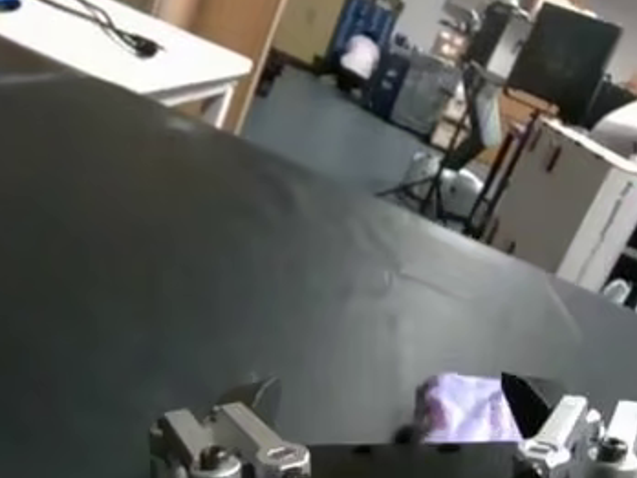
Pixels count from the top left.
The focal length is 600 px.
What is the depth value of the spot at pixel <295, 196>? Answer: 0.527 meters
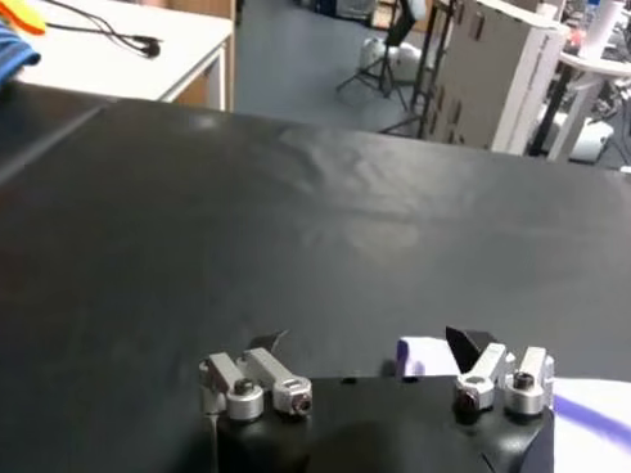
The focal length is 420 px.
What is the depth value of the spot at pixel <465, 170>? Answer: 0.491 meters
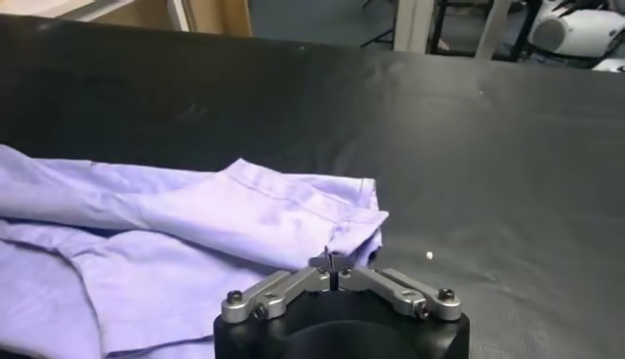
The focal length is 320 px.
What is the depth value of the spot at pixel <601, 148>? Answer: 0.344 meters
